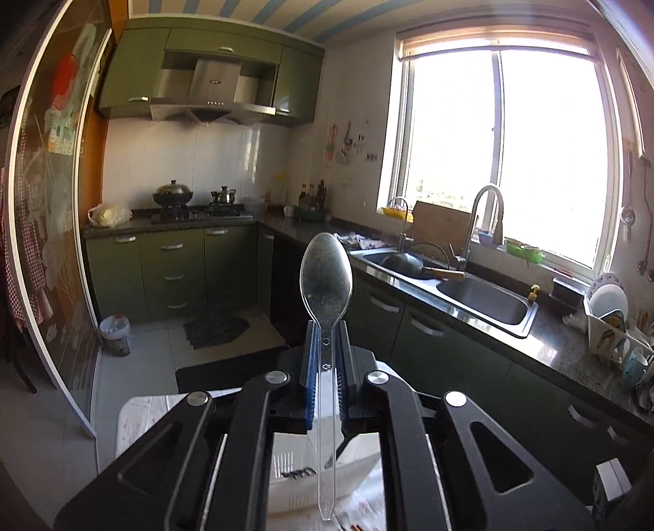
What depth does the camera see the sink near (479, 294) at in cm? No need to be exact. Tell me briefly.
96 centimetres, roughly.
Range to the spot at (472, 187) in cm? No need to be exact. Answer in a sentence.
The camera is 116 centimetres from the spot at (472, 187).
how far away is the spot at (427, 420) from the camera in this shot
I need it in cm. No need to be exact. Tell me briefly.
6 centimetres.
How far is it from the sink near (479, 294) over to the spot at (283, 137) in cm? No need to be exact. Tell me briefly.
About 217 centimetres, straight-line.
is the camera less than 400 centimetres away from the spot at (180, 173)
Yep.
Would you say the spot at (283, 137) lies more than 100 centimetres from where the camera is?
Yep.
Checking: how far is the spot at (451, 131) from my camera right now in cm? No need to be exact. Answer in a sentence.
The camera is 120 centimetres from the spot at (451, 131).
